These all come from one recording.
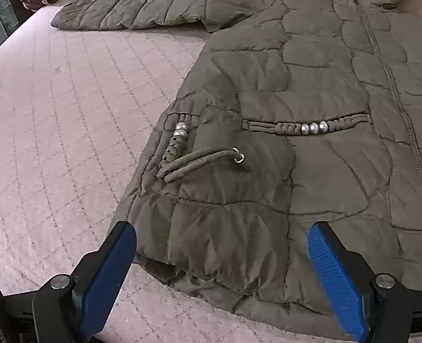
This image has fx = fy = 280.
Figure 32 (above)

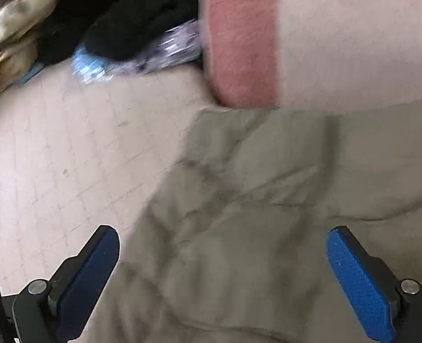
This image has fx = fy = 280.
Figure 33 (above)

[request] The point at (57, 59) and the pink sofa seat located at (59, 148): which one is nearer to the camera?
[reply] the pink sofa seat located at (59, 148)
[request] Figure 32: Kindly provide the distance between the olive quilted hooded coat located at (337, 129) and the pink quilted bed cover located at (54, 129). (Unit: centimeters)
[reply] 32.4 cm
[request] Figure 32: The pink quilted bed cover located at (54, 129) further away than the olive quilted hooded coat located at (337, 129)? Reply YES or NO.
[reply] YES
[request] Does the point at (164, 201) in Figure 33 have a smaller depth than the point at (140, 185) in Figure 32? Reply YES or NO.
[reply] NO
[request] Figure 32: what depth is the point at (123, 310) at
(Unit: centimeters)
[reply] 19.6 cm
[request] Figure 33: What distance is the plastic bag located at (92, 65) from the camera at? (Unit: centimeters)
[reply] 39.4 cm
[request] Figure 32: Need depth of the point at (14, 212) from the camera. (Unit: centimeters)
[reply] 24.2 cm
